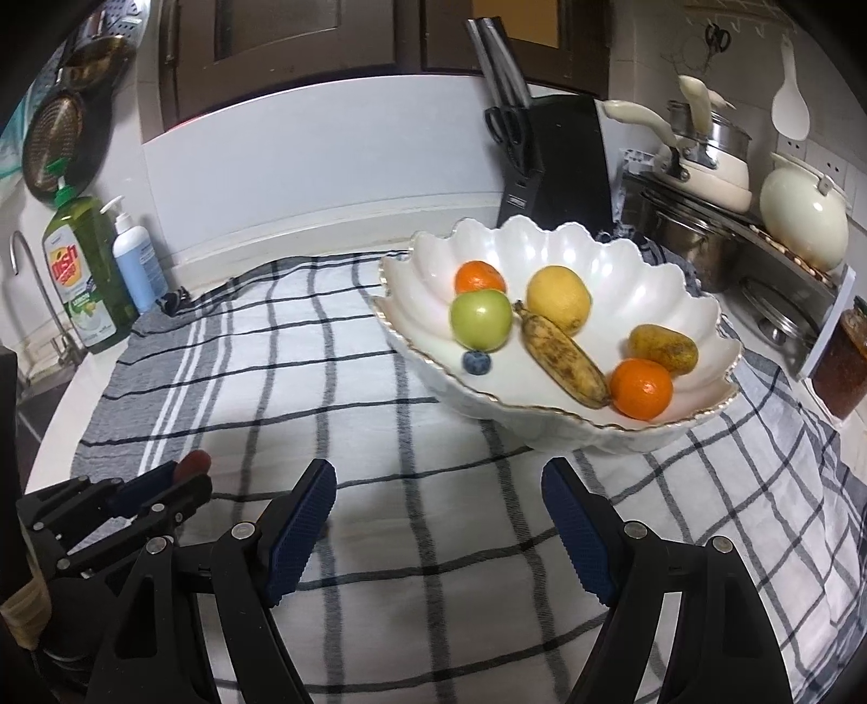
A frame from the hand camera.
**Which thirds line would the spotted brown banana have to cross the centre of the frame to reach: right or left?
(A) right (B) left**
(B)

**If the blueberry were pushed sideways until it fit snugly against the yellow-brown fruit at column 663, row 346, which way would it travel in the photo, left or right?
(A) left (B) right**
(B)

**If you covered the half of the photo that doesn't show the spotted brown banana, which half would stay visible, left or right?
(A) left (B) right**
(B)

